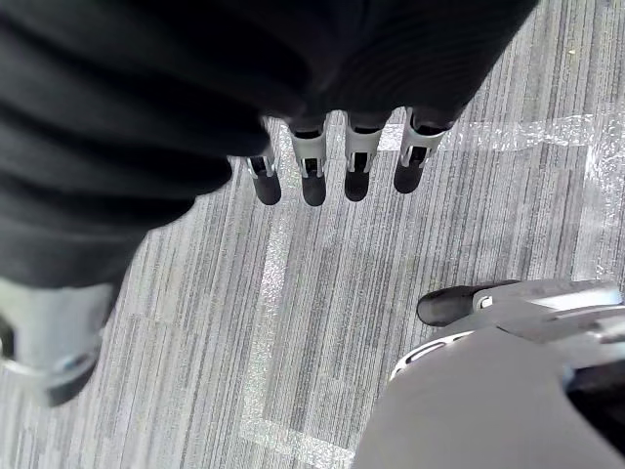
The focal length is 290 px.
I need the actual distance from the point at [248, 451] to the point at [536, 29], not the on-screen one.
999 mm

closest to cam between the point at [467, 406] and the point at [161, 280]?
The point at [467, 406]

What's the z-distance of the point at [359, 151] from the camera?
142 mm

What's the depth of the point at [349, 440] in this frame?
570 mm

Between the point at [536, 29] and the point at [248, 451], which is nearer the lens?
The point at [536, 29]

